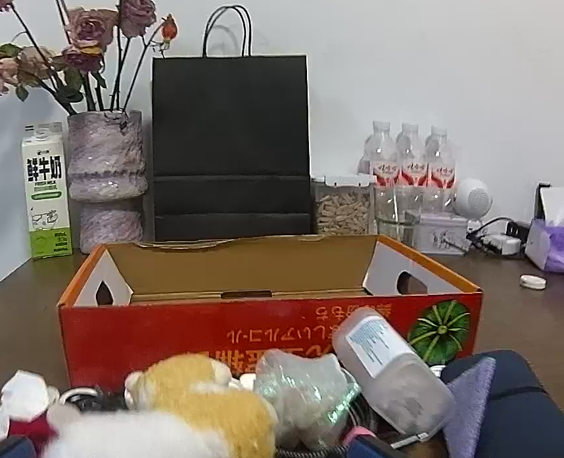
how much further is the surface at (436,156) than the surface at (554,221) from the cam
Measure in mm. No need to be exact.
roughly 142 millimeters
Looking at this photo, what's the depth of the surface at (457,209), in mm? No need to be exact.
roughly 930 millimeters
Between the surface at (165,229) and the surface at (457,209), how far is it, in mm? No need to be exact.
roughly 556 millimeters
From the camera's viewpoint, is the surface at (286,73) closer in than the surface at (179,398)? (yes/no)
no
